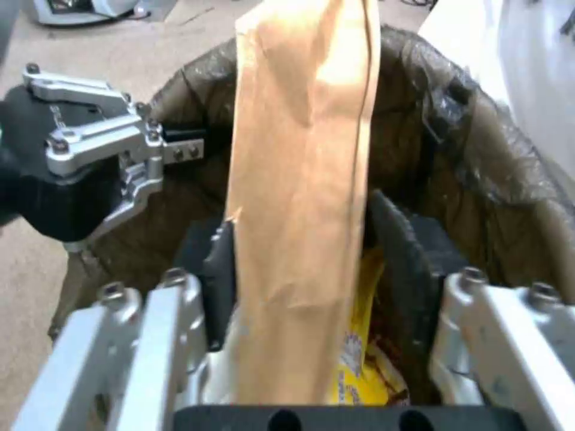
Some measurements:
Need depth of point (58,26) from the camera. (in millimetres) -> about 1271 millimetres
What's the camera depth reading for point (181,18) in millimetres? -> about 1360 millimetres
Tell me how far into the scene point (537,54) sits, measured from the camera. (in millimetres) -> about 464 millimetres
